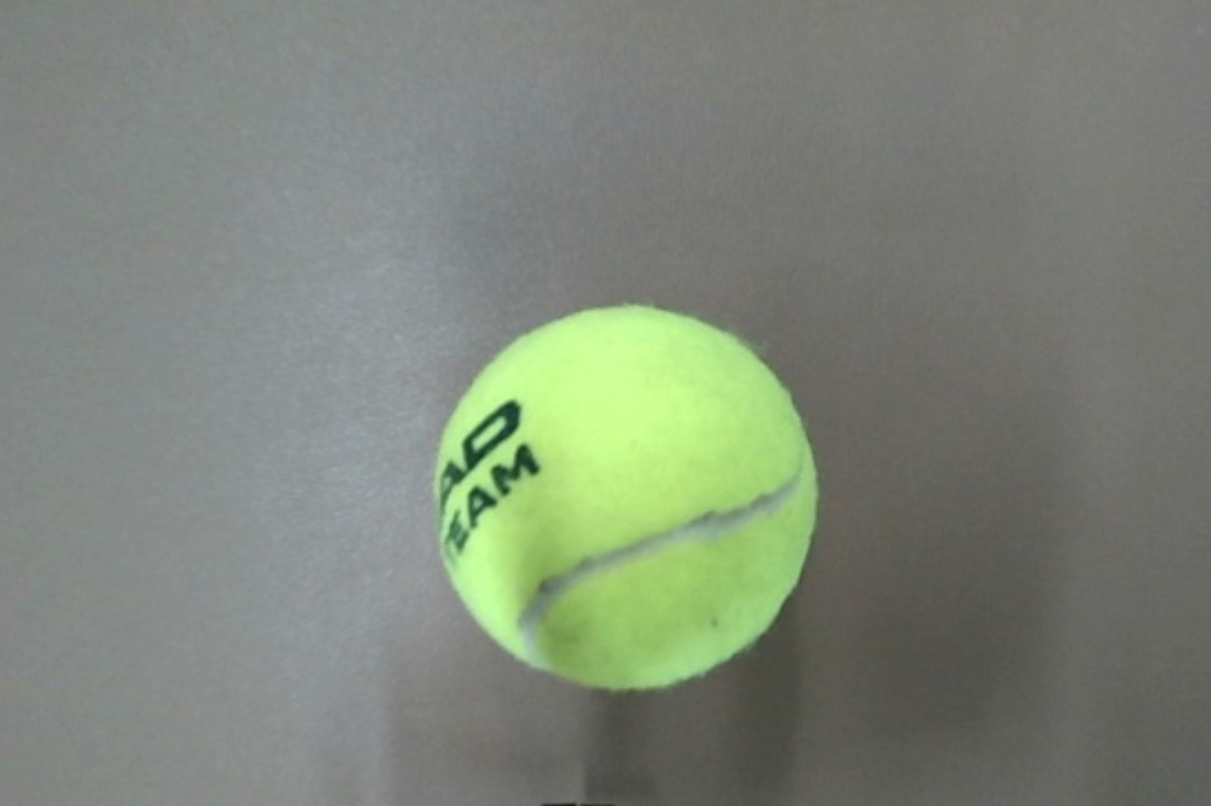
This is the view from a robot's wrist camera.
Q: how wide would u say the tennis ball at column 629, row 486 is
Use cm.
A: 6 centimetres.
